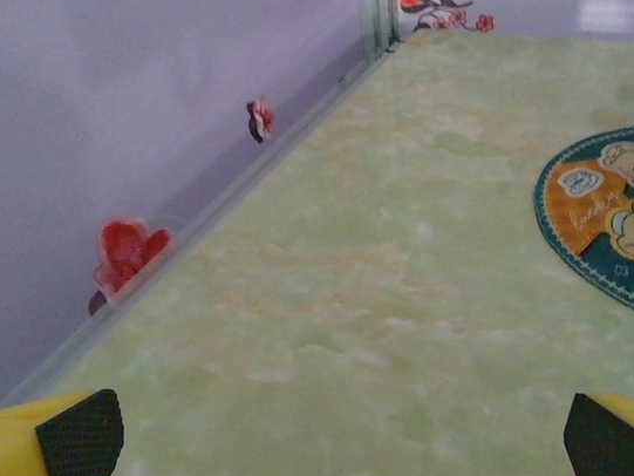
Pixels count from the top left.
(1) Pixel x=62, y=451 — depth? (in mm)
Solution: 82 millimetres.
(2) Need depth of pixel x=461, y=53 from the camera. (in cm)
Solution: 45.5 centimetres.
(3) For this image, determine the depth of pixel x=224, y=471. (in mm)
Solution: 193 millimetres.
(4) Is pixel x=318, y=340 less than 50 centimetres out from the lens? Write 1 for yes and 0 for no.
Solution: 1
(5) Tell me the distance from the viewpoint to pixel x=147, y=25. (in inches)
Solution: 12.5 inches.
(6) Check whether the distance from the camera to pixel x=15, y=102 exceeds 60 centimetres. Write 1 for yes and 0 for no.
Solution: 0
